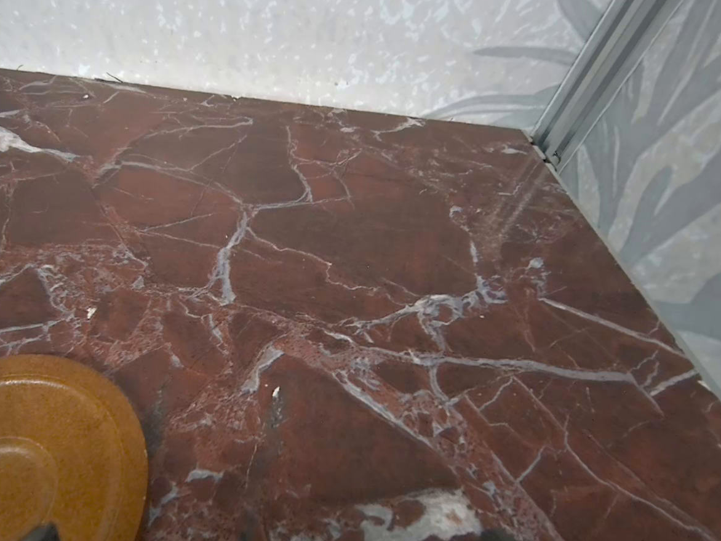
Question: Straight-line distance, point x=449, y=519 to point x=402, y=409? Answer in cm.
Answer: Looks like 5 cm.

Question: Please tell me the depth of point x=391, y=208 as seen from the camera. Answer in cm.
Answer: I'd say 32 cm.

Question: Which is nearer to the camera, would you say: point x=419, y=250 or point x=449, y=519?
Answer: point x=449, y=519

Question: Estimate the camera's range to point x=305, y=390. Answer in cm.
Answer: It's roughly 20 cm from the lens.

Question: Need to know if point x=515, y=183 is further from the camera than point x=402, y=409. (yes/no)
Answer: Yes.

